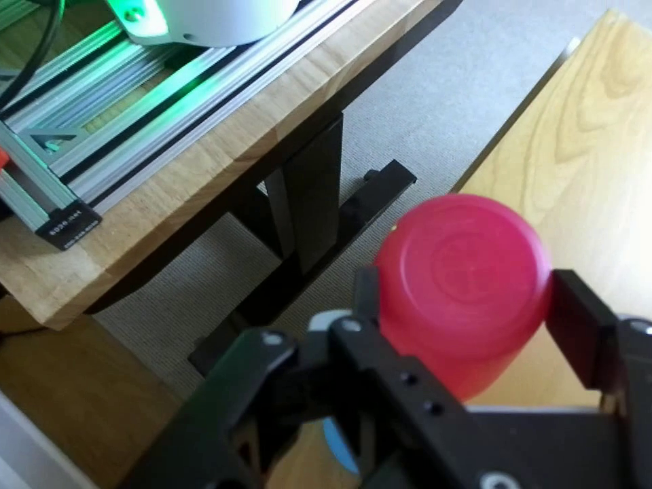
Query: Say which is nearer to the lens: point (645, 147) or the pink cup located at (462, 261).
Result: The pink cup located at (462, 261)
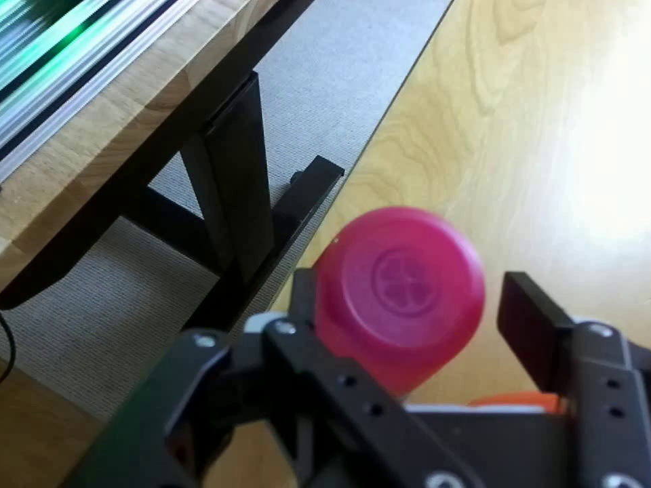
Query: Say which is nearer to the lens: the pink cup located at (405, 288) or point (378, 57).
Result: The pink cup located at (405, 288)
